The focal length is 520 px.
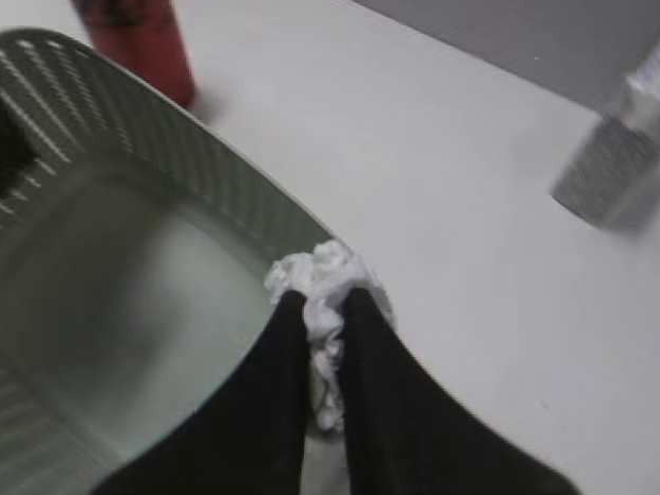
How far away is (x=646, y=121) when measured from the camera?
266 millimetres

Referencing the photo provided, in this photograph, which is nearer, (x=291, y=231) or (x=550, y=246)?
(x=291, y=231)

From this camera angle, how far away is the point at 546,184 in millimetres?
346

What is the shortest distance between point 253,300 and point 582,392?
0.186m

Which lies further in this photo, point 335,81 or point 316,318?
point 335,81

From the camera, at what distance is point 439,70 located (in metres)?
0.391

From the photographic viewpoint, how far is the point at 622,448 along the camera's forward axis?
27.2 centimetres

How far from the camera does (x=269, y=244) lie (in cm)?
30.5

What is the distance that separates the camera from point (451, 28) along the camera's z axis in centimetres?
39.0

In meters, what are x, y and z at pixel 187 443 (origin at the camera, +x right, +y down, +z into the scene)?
(-0.018, 0.025, 0.068)

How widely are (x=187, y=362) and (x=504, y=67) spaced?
30.6 centimetres

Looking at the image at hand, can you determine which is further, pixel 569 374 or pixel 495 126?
pixel 495 126

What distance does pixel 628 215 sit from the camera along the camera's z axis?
33.6 cm

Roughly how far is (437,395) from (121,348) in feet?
0.812

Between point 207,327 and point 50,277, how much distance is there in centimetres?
9.6

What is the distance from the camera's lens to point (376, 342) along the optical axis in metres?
0.095

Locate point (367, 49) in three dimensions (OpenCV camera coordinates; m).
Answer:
(0.029, -0.154, 0.400)

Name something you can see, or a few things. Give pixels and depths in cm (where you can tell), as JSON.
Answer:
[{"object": "crumpled white paper wad", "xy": [328, 284]}, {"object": "red can", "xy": [134, 34], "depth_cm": 29.6}]
